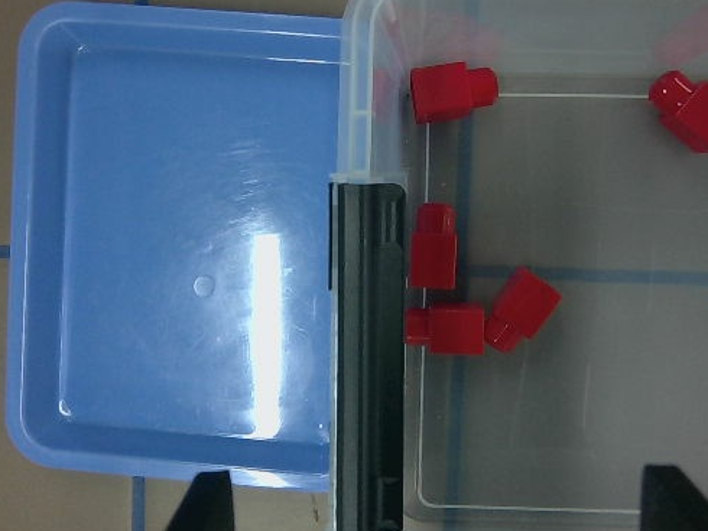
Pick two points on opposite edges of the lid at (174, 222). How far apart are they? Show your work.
True size ≈ 32.2 cm
Edge pixels: (165, 474), (182, 10)
Size in pixels = √((182 - 165)² + (474 - 10)²) = 464 px
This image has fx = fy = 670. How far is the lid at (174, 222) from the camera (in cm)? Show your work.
Distance = focal length × true size / size in pixels = 670 × 32.2 / 464 = 46.5 cm
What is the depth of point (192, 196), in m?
0.485
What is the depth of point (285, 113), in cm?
47.7
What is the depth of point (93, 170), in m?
0.486
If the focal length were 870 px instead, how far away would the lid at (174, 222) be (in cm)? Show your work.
Distance = focal length × true size / size in pixels = 870 × 32.2 / 464 = 60.4 cm
